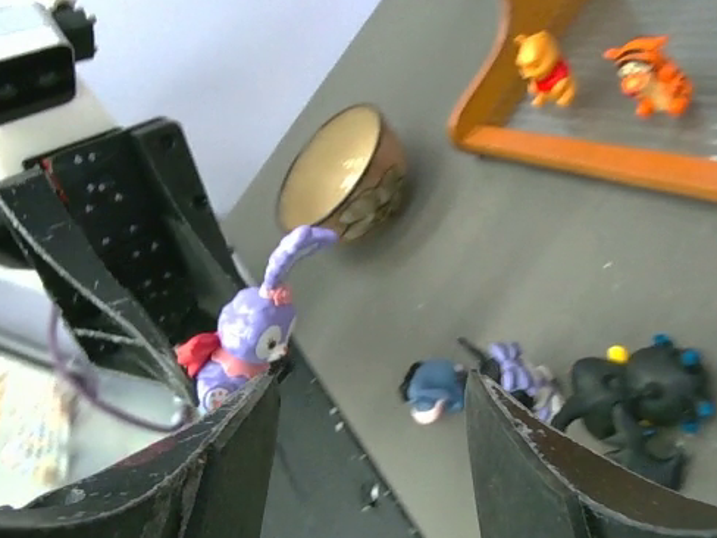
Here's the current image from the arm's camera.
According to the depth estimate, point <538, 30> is 45.1 cm from the camera.
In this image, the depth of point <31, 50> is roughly 23.9 cm.
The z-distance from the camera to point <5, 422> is 72.7 cm.
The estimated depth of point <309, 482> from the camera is 41.9 cm.
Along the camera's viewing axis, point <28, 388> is 81.5 cm out.
